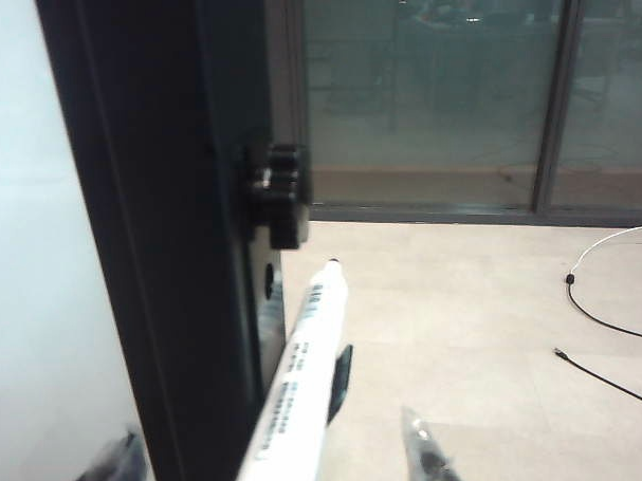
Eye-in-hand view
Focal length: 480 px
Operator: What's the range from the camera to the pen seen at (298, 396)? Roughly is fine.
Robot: 11 centimeters or so.
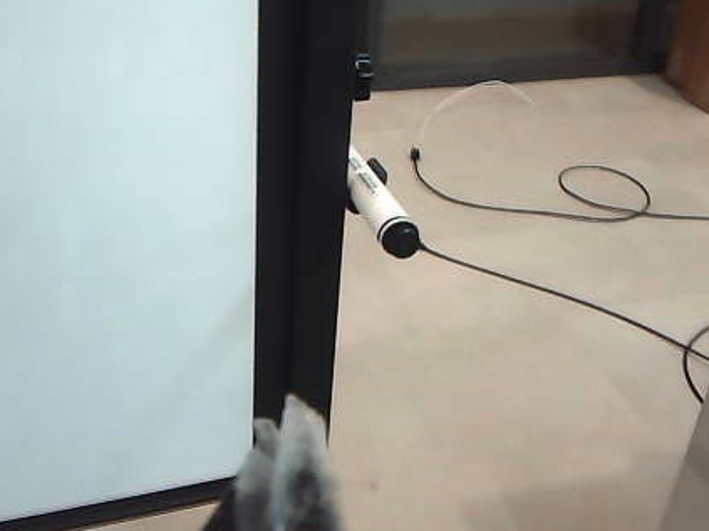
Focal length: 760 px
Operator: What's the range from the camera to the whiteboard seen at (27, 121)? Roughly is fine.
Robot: 28 centimeters or so.
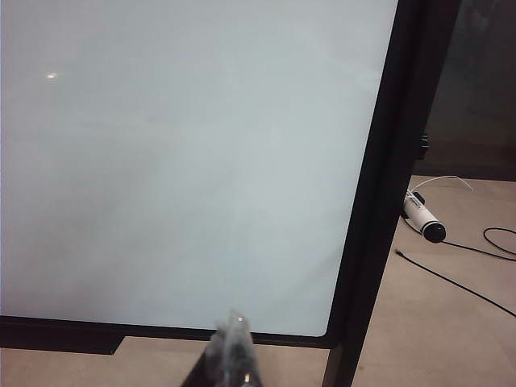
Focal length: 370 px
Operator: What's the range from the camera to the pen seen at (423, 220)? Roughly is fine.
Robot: 27 centimeters or so.
